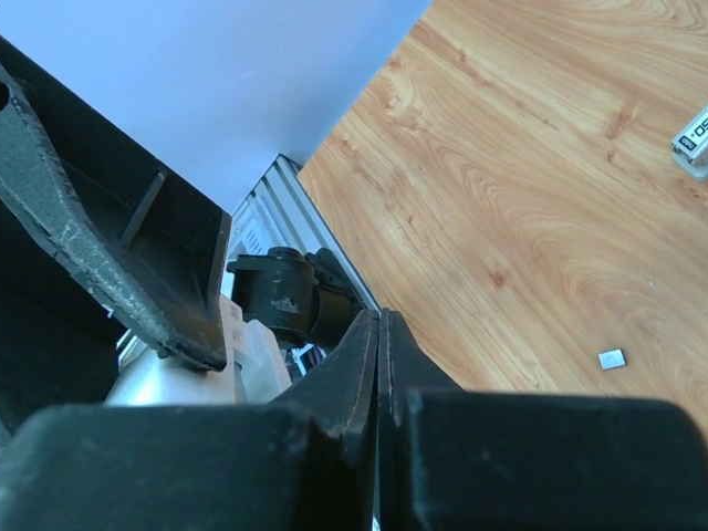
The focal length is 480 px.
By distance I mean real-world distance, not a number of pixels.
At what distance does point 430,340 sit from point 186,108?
16.99 inches

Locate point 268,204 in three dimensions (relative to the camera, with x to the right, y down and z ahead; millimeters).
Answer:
(-126, -92, 715)

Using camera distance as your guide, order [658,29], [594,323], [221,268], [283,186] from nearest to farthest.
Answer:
1. [221,268]
2. [594,323]
3. [658,29]
4. [283,186]

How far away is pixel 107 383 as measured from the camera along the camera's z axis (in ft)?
0.400

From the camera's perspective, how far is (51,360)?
0.115m

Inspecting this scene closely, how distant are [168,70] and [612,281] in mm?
541

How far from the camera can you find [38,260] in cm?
13.9

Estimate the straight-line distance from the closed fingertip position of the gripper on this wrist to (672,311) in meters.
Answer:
0.294

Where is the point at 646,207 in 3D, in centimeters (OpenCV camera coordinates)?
(23.2, -4.6, 36.2)

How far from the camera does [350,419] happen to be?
6.5 cm

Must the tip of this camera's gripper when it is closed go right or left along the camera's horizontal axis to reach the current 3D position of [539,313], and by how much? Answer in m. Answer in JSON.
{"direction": "right", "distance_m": 0.157}

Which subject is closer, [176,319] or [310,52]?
[176,319]

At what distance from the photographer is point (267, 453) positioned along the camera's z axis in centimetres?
3.3

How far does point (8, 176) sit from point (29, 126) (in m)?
0.012

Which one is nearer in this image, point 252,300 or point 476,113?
point 252,300

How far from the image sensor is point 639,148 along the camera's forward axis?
0.377 metres

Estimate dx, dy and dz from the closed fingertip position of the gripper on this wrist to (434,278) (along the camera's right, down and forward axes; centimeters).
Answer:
(8.1, -0.4, 33.2)

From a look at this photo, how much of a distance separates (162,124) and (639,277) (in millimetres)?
572

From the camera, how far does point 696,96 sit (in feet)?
1.174

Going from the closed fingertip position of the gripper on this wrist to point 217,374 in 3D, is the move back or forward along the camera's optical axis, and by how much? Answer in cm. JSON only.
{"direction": "back", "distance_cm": 5.7}

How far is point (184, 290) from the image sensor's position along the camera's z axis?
0.108m

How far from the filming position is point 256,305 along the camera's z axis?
426mm

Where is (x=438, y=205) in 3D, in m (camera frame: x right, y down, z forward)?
(0.091, -0.064, 0.502)

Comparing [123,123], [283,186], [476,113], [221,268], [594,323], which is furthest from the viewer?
[283,186]

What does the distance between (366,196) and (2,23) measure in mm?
411

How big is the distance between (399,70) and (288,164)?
217 millimetres

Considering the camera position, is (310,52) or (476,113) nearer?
(476,113)
